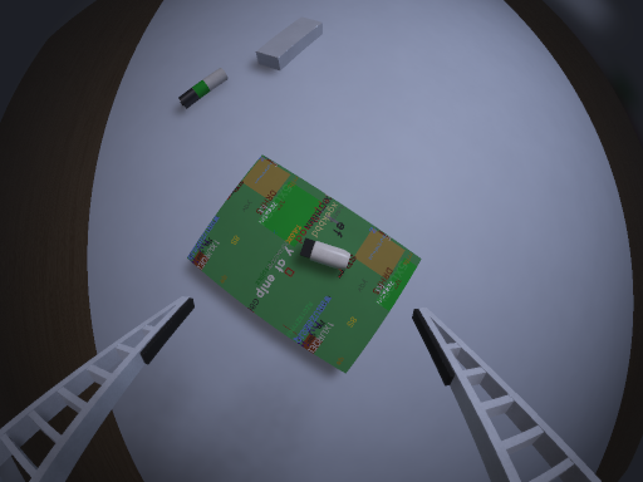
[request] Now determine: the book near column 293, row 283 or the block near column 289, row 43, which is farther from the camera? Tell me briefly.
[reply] The block lies farther out.
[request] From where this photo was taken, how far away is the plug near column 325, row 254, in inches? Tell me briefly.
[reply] Looks like 8.1 inches.
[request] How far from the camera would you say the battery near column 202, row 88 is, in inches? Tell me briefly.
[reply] I'd estimate 10.2 inches.
